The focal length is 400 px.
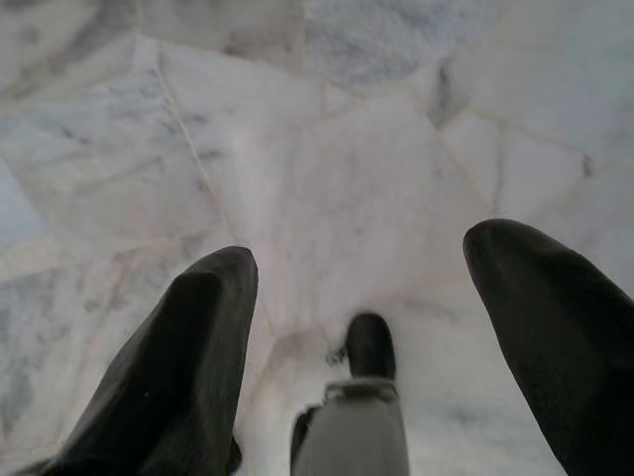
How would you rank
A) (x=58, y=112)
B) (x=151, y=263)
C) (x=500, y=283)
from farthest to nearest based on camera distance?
1. (x=58, y=112)
2. (x=151, y=263)
3. (x=500, y=283)

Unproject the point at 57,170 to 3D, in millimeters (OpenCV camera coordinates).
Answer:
(-488, -117, 759)

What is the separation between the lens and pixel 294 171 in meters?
0.665

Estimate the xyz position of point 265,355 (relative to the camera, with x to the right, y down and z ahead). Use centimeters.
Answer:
(-8.2, 20.2, 65.9)

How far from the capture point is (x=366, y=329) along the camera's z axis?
63.4 cm

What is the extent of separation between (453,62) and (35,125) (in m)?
0.795

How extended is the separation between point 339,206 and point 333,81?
0.205 m

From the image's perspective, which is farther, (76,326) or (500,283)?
(76,326)

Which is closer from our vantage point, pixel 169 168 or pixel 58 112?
pixel 169 168

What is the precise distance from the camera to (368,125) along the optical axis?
2.134ft

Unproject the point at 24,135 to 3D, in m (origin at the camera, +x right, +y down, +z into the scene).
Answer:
(-0.581, -0.192, 0.800)

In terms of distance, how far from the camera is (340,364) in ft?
2.104

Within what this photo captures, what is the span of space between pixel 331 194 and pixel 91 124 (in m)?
0.478

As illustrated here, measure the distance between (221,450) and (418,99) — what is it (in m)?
0.647

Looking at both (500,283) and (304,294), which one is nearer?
(500,283)

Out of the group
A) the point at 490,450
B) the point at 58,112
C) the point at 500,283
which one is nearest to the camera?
the point at 500,283

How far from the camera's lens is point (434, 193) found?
0.633 metres

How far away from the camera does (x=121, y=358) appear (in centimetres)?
6.1

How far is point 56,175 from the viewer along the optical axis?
2.484 ft

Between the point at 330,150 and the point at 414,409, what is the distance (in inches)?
16.91

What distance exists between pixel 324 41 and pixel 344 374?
21.36 inches

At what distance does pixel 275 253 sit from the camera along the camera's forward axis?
665 mm

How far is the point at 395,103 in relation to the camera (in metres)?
0.645
